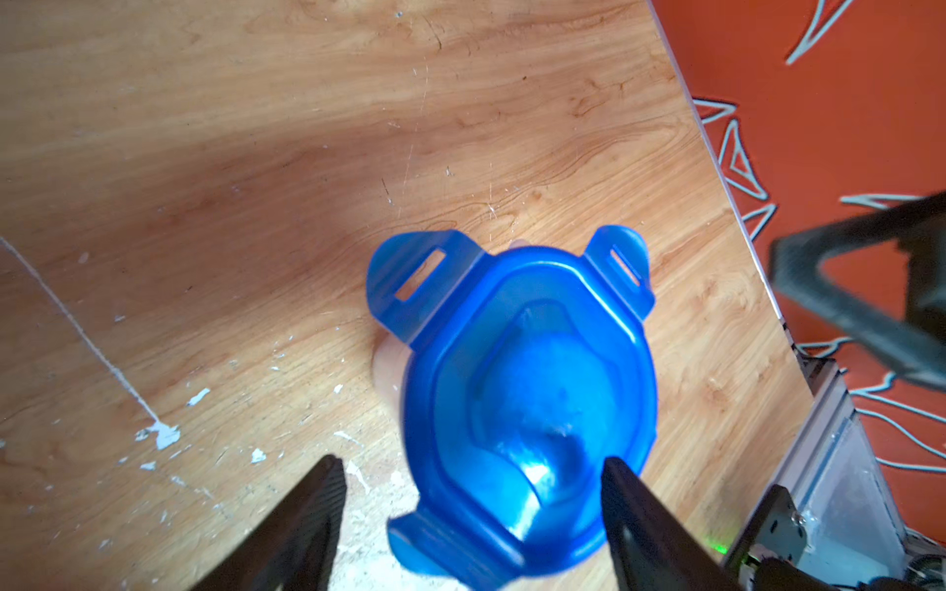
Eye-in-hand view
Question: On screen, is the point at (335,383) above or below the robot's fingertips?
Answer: In the picture, the point at (335,383) is above the robot's fingertips.

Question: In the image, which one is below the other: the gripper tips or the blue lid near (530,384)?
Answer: In the image, the gripper tips are below the blue lid near (530,384).

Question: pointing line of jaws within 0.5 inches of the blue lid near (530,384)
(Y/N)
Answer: N.

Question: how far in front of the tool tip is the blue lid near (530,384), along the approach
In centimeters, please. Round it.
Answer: 1 centimeter.

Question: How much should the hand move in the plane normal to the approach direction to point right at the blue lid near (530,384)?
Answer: Shift 0.6 inches right and 0.9 inches up.

